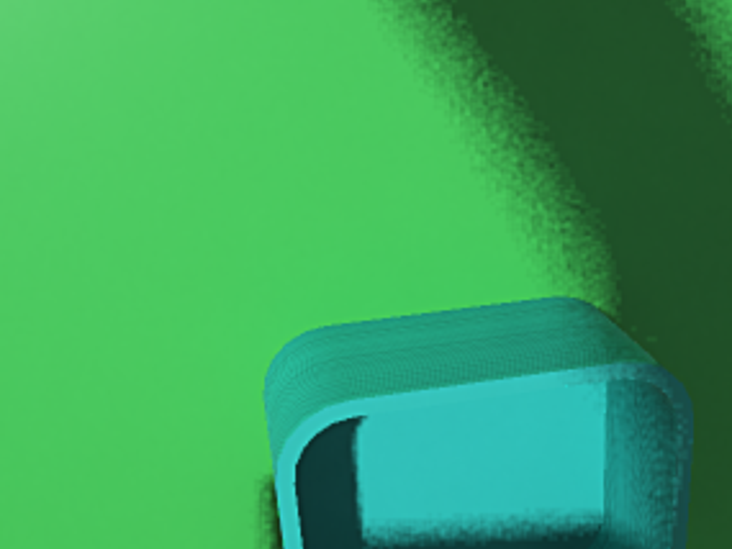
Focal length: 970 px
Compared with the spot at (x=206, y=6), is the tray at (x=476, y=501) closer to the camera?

No.

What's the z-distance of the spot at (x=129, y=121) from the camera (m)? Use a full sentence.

The distance from the camera to the spot at (x=129, y=121) is 0.244 m.

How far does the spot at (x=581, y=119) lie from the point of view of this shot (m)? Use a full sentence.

From where the picture was taken, the spot at (x=581, y=119) is about 0.261 m away.

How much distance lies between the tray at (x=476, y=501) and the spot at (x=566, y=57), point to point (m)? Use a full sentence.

Measured in 3D, the distance from the tray at (x=476, y=501) to the spot at (x=566, y=57) is 0.131 m.

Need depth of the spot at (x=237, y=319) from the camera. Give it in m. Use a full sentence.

The distance between the lens and the spot at (x=237, y=319) is 0.263 m.

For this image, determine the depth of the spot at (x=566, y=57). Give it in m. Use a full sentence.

The distance from the camera to the spot at (x=566, y=57) comes out to 0.256 m.

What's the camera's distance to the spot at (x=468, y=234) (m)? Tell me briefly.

The spot at (x=468, y=234) sits 0.266 m from the camera.

